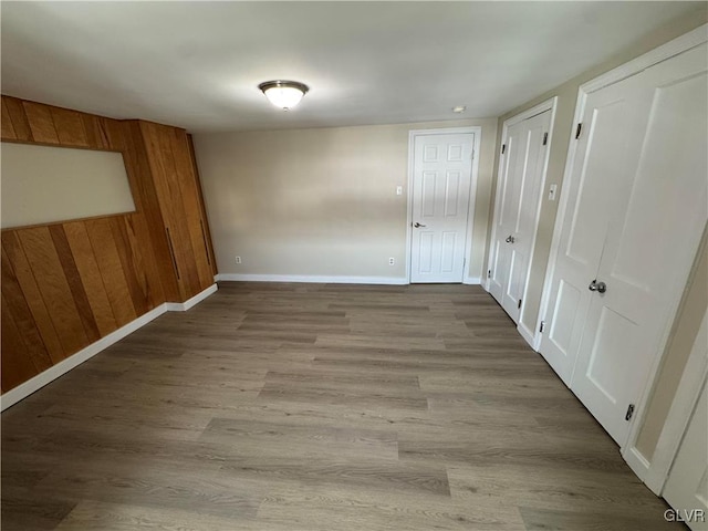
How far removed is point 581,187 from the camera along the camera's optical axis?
6.24ft

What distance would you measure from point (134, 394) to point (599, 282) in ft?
11.1

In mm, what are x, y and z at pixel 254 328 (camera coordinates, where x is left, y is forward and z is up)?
(1102, 3061, -696)

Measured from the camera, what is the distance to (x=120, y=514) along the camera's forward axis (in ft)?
4.44

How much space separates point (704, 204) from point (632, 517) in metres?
1.44

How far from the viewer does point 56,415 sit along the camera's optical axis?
194 centimetres

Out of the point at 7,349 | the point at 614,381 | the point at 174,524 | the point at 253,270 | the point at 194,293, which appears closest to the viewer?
the point at 174,524

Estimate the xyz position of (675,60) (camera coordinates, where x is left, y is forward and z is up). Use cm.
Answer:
(-148, 126, 94)

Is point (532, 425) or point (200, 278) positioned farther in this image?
point (200, 278)

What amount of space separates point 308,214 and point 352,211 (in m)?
0.65

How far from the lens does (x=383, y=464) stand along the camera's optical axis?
156cm

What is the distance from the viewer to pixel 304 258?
4258 millimetres

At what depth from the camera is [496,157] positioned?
344 cm

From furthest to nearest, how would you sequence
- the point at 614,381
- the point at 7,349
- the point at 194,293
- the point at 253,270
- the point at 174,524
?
1. the point at 253,270
2. the point at 194,293
3. the point at 7,349
4. the point at 614,381
5. the point at 174,524

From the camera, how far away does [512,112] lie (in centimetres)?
299

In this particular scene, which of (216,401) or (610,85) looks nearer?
(610,85)

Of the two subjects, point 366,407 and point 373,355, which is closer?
point 366,407

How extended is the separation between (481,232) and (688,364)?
9.10ft

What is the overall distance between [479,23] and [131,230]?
3.56 meters

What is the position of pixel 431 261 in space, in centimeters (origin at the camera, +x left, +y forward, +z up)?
(-114, 401, 6)

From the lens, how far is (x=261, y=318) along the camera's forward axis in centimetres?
328

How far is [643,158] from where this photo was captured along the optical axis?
142cm

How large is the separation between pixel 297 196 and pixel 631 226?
3.48 meters
